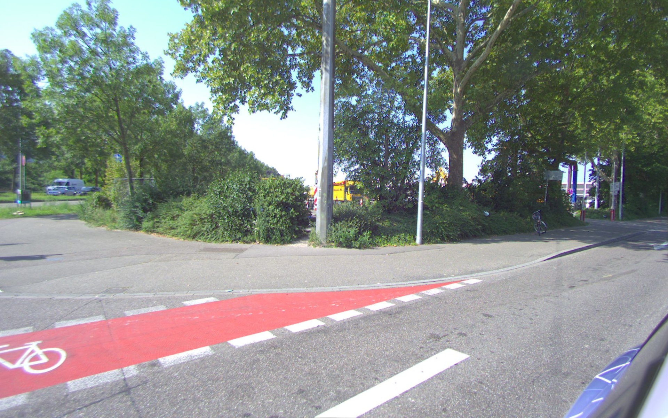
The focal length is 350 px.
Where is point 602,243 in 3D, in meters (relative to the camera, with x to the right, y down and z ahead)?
(11.04, 1.48, 13.96)

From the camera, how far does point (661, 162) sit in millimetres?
34947

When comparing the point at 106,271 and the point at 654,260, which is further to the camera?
the point at 654,260

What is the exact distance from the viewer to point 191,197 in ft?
40.7

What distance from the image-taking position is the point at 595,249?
12108 millimetres

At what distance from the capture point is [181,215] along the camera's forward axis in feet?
37.9

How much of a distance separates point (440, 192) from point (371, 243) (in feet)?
14.9

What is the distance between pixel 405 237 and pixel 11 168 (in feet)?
203

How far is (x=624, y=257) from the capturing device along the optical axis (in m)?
10.2

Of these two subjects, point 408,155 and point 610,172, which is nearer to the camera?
point 408,155

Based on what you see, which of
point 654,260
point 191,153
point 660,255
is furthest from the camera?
point 191,153

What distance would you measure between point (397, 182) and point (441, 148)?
229cm

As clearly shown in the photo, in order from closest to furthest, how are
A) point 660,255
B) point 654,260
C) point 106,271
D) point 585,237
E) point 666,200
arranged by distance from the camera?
point 106,271, point 654,260, point 660,255, point 585,237, point 666,200

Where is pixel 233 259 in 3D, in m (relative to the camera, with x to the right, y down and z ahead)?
(-2.28, 1.24, 8.18)

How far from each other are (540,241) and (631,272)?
486cm

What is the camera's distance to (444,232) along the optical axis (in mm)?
12029

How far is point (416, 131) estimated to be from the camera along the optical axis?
43.0 ft

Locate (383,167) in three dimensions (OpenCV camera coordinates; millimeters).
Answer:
(1989, -1346, 12800)

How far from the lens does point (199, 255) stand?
861cm

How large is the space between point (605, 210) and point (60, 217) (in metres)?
42.9

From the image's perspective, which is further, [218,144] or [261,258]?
[218,144]

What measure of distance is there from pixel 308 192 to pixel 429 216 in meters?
4.57

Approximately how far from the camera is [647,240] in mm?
15846
